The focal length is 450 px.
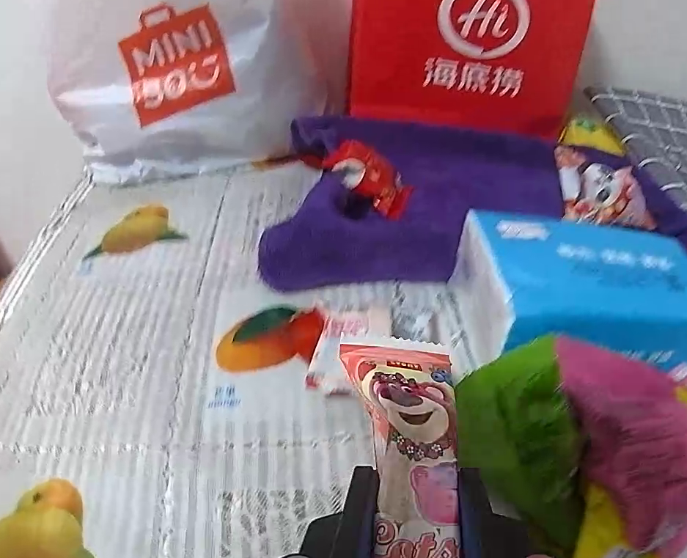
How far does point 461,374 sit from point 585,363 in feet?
0.243

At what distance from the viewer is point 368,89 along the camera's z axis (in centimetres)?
40.9

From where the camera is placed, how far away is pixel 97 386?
21.4 centimetres

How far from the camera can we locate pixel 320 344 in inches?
8.50

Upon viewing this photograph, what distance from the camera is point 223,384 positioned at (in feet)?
0.713

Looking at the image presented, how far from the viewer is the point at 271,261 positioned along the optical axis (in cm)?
26.3

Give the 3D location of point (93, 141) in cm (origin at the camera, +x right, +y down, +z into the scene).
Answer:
(-23.8, -14.0, 36.8)

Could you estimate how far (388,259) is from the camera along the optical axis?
271 mm

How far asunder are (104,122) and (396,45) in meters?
0.269

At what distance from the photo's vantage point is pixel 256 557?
0.148 m

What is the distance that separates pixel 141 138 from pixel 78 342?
0.204m

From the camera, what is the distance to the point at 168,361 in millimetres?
229

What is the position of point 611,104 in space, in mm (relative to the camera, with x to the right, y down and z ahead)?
(313, -233, 458)

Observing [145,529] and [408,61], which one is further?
[408,61]

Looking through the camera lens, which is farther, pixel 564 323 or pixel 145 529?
pixel 564 323

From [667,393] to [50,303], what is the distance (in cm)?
36.1

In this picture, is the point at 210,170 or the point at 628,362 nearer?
the point at 628,362

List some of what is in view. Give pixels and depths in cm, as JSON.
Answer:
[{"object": "white plastic bag", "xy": [166, 48], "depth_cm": 32.7}, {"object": "red packet", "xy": [366, 175], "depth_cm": 33.0}, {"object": "red paper bag", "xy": [474, 18], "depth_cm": 35.8}, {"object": "blue tissue pack", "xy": [583, 290], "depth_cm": 19.1}, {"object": "purple towel", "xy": [438, 201], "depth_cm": 36.3}, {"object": "fruit-print tablecloth", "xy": [128, 430], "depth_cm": 19.4}]
